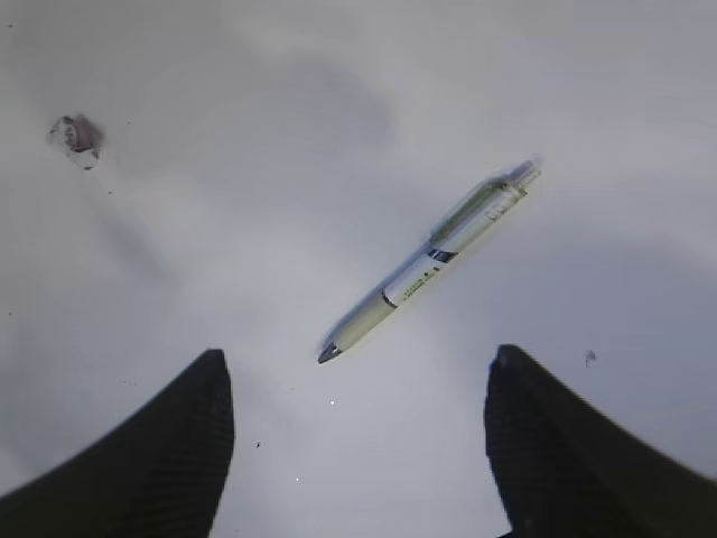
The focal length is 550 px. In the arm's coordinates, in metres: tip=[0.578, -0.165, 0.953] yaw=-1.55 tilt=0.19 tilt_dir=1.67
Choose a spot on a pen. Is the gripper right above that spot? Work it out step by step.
Pen: at (430, 260)
Where the gripper would land: (411, 161)
Error right in the picture ~ 0.013 m
Error up in the picture ~ -0.044 m
Picture right, in the arm's axes = (cos(yaw), sin(yaw)) = (cos(-1.55), sin(-1.55)) = (0.021, -1.000)
Picture up, in the arm's axes = (-sin(yaw), cos(yaw)) = (1.000, 0.021)
Move = error right * picture right + error up * picture up = 0.013 * (0.021, -1.000) + (-0.044) * (1.000, 0.021) = (-0.044, -0.014) m
New position = tip + move = (0.578, -0.165) + (-0.044, -0.014) = (0.534, -0.179) m
Distance to move = sqrt((-0.044)**2 + (-0.014)**2) = 0.046 m
Lined up (within 0.02 m)? 0.046 >= 0.02, so no
